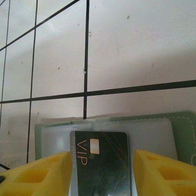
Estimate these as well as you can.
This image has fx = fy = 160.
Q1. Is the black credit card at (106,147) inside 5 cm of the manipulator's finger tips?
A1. Yes.

